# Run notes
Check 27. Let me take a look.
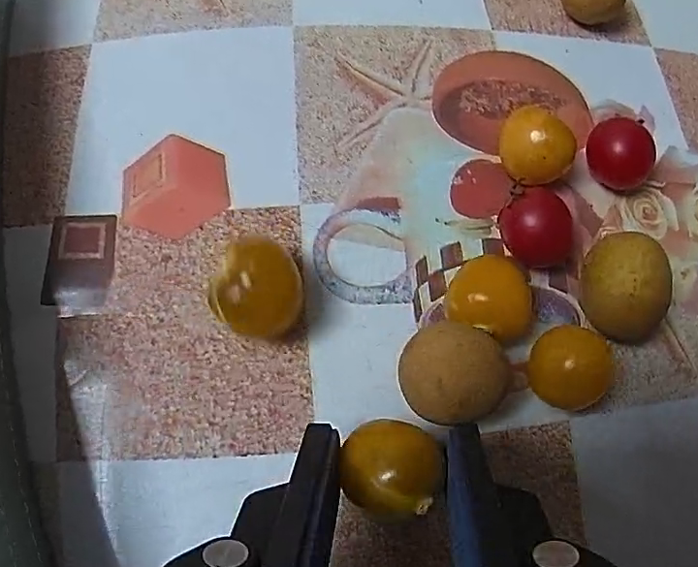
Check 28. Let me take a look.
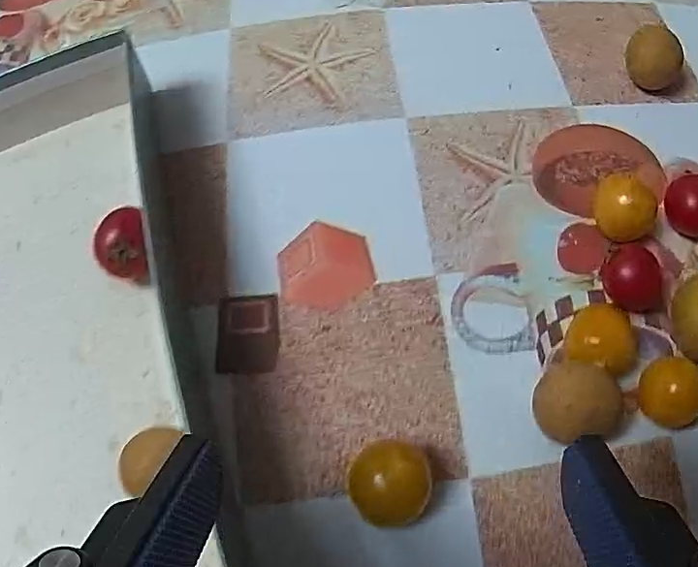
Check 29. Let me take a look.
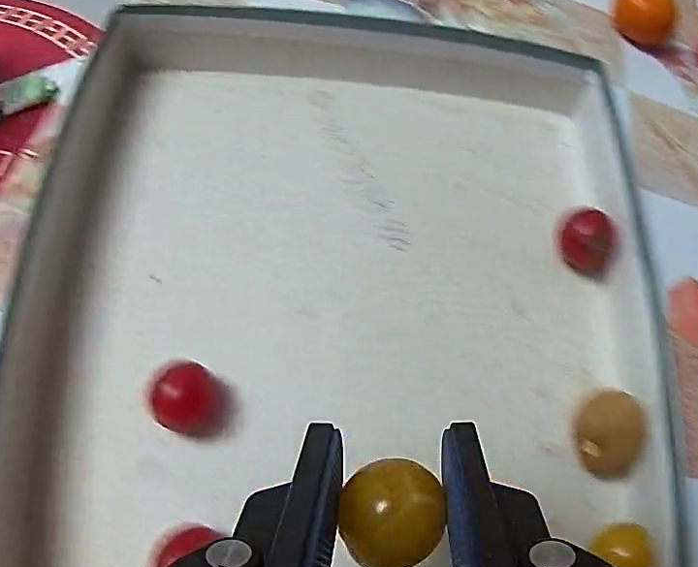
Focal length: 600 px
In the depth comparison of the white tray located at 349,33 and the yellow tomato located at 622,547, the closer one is the yellow tomato.
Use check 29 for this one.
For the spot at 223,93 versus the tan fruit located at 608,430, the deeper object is the spot at 223,93.
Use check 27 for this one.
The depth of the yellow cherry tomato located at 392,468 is 0.11 m.
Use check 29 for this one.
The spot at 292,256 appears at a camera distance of 0.21 m.
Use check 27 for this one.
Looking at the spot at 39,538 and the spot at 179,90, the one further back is the spot at 179,90.
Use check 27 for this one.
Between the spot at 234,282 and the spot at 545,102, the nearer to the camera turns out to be the spot at 234,282.
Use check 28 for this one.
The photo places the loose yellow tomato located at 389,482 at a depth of 0.15 m.
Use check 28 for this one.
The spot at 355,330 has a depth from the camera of 0.18 m.
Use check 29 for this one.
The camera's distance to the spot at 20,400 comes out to 0.16 m.
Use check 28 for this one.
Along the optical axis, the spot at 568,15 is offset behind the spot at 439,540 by 0.08 m.
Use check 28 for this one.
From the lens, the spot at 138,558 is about 0.07 m away.
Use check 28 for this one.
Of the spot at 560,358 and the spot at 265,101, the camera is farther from the spot at 265,101.
